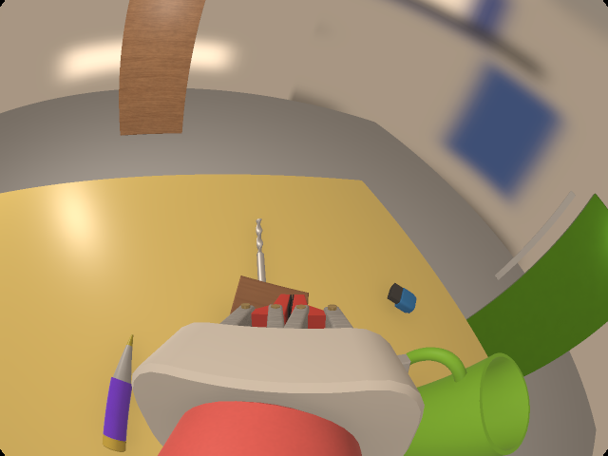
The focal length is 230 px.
The distance between the lens and the mug at x=464, y=408 is 84mm.
From the camera's viewpoint, the farther of the plug at x=402, y=298 and the marker at x=119, y=403 is the plug.
From pixel x=307, y=298 to the marker at x=119, y=403 it is 162mm.
The plug at x=402, y=298 and the mug at x=464, y=408 are 163mm apart.
The real-world distance between pixel x=83, y=241 and pixel x=240, y=384 is approximately 259mm.
The range from the camera to pixel x=307, y=298 is 166mm.
Between pixel x=311, y=221 and pixel x=152, y=289, the more distant from the lens is pixel x=311, y=221.
From the camera's viewpoint, the farther of pixel x=255, y=137 and pixel x=240, y=384 is pixel x=255, y=137.
